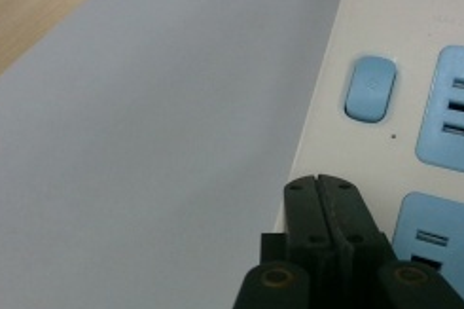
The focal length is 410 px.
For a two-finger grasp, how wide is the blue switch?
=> Somewhere near 1.1 cm.
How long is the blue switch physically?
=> About 1.9 cm.
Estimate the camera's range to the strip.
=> 11.5 cm, roughly.
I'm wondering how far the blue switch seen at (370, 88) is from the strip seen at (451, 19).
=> Estimated: 3.0 cm.
